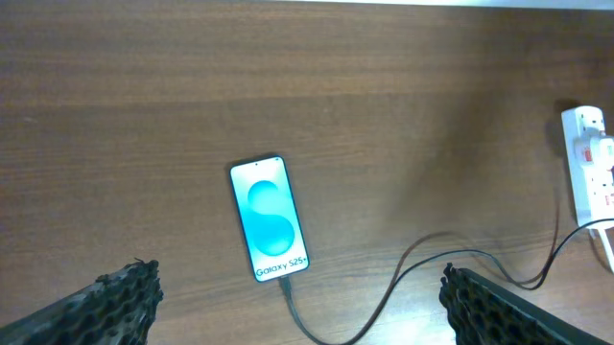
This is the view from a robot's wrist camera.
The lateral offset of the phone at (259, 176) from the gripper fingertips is seven centimetres to the left.
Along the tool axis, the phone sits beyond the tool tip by thirty centimetres.
